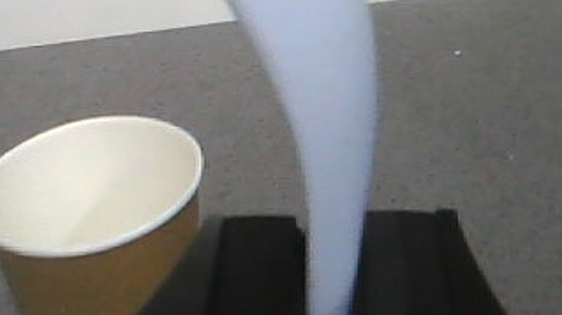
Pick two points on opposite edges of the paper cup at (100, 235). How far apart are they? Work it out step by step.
True size ≈ 7.7 cm
Endpoints: (8, 279), (196, 191)
Size in the image = √((196 - 8)² + (279 - 191)²) = 208 px
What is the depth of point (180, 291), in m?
0.092
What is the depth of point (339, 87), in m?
0.095
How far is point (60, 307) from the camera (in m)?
0.332
